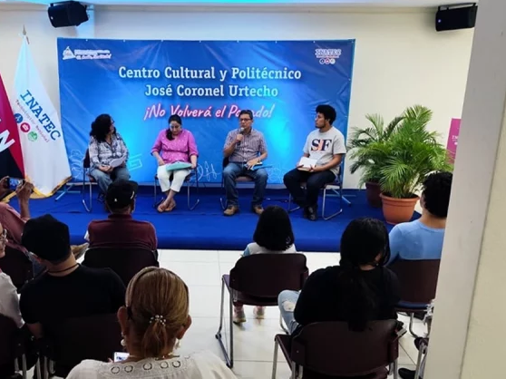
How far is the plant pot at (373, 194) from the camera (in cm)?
539.5
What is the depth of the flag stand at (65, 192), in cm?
591.6
